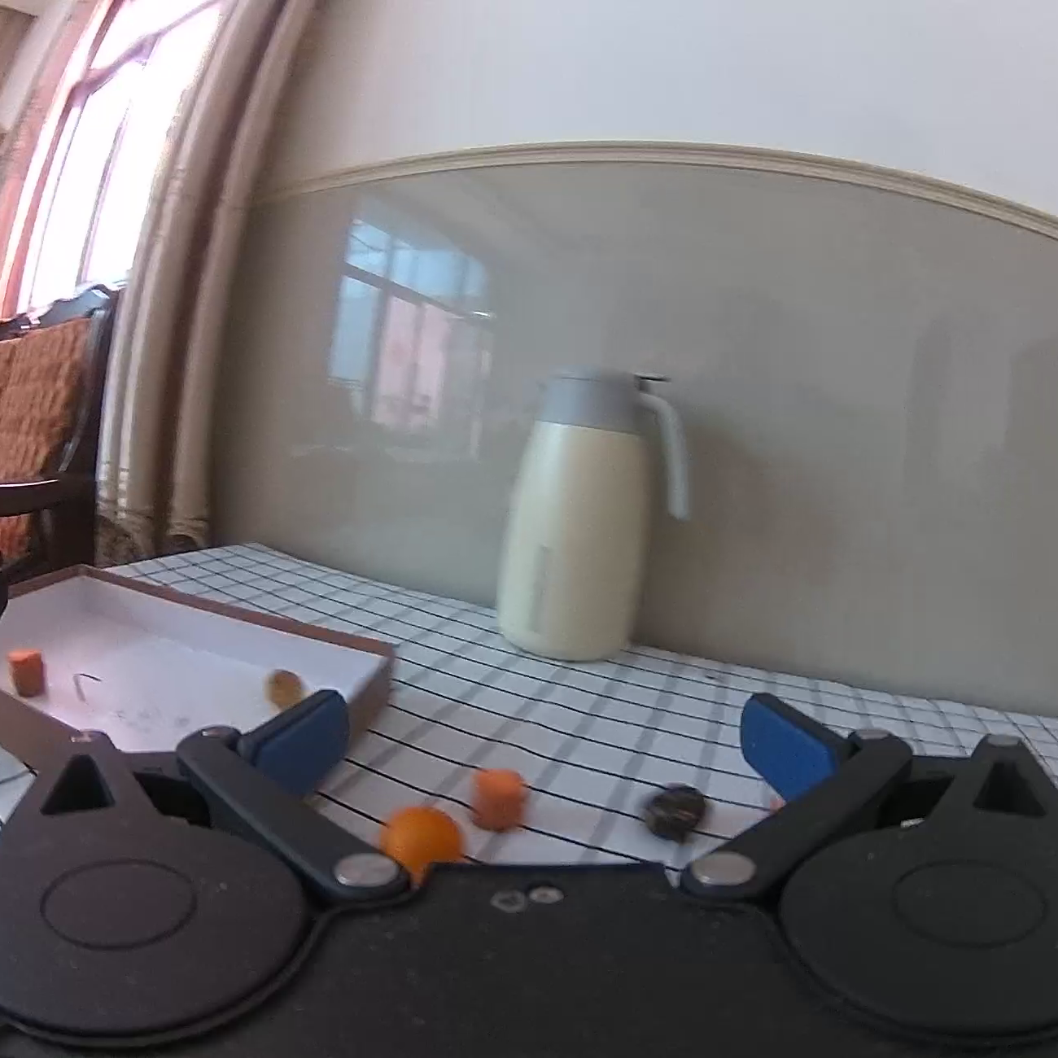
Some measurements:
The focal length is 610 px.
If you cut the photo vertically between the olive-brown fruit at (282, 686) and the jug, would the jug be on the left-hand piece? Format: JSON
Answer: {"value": "no"}
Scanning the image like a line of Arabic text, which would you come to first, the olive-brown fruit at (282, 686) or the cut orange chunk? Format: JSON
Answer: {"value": "the cut orange chunk"}
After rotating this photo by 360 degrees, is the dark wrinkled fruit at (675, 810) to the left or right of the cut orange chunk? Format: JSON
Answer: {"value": "right"}
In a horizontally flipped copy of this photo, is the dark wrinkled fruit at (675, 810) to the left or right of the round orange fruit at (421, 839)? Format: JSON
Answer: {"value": "left"}
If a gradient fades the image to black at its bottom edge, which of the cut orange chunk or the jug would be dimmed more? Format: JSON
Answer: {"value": "the cut orange chunk"}
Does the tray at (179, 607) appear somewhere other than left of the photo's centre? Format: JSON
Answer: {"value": "no"}
